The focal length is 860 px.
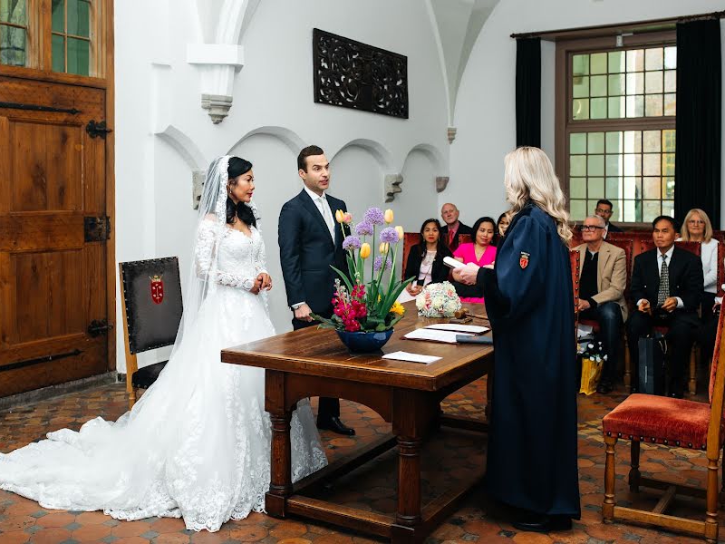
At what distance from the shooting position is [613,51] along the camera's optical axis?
10142 mm

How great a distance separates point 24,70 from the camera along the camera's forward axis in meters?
5.81

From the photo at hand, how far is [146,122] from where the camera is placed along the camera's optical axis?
642 cm

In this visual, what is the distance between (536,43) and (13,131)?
644cm

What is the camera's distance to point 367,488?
4.34 m

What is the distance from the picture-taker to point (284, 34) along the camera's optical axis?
758cm

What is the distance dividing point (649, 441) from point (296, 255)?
7.24ft

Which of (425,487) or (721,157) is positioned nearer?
(425,487)

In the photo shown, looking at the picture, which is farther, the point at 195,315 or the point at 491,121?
the point at 491,121

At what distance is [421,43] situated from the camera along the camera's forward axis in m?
9.95

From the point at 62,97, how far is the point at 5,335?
1716mm

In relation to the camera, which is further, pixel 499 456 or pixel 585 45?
pixel 585 45

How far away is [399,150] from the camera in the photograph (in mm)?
9581

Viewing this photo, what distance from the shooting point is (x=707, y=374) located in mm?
7151

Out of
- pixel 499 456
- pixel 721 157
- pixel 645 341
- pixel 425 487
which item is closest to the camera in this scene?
pixel 499 456

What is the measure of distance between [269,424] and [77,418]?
1.87 meters

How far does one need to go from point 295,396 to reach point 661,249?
4042mm

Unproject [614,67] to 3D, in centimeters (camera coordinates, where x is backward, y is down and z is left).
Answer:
(-1020, -239, -296)

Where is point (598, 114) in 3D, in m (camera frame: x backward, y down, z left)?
(-10.40, -1.88, -2.82)

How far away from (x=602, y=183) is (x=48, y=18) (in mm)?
6769

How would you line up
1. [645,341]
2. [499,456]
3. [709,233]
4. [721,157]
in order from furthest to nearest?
[721,157] → [709,233] → [645,341] → [499,456]

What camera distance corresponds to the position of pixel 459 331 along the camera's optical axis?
4382 millimetres

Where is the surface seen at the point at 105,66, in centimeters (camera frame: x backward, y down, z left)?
(-645, -154, 193)
